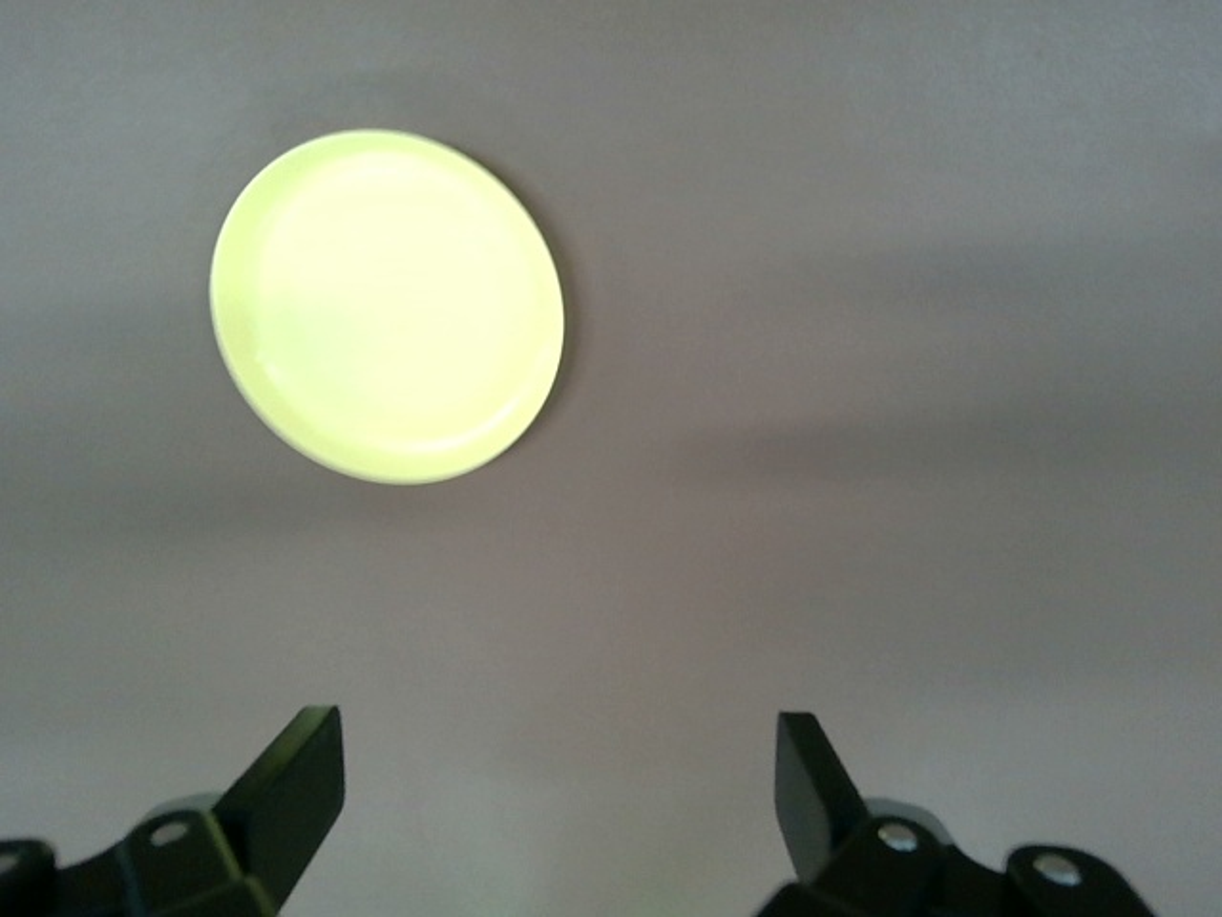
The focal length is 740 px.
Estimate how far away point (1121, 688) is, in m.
0.50
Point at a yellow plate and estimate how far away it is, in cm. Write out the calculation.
Position in the image: (388, 306)
Edge pixels: (256, 176), (517, 437)
Apparent span = √((517 - 256)² + (437 - 176)²) = 369 px
Physical span ≈ 18.6 cm
Distance = focal length × physical span / apparent span = 740 × 18.6 / 369 = 37.3 cm
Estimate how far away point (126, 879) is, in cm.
9.7
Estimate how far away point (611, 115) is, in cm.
36.9
